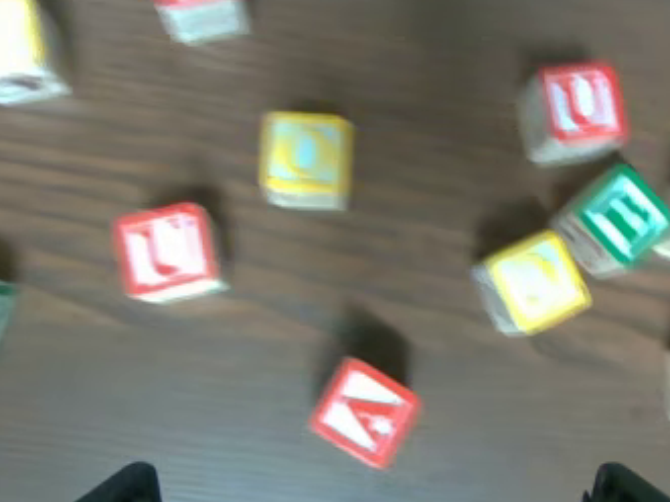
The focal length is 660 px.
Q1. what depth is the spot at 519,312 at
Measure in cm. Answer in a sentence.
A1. Relative to the camera, the spot at 519,312 sits at a depth of 24.2 centimeters.

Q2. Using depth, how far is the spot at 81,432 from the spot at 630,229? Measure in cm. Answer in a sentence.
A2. The estimated distance from the spot at 630,229 to the spot at 81,432 is 22.8 centimeters.

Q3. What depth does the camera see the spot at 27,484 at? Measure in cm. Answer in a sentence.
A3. In this image, the depth of the spot at 27,484 is roughly 25.9 centimeters.

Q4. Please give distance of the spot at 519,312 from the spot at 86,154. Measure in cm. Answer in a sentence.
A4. The actual distance between the spot at 519,312 and the spot at 86,154 is close to 18.7 centimeters.

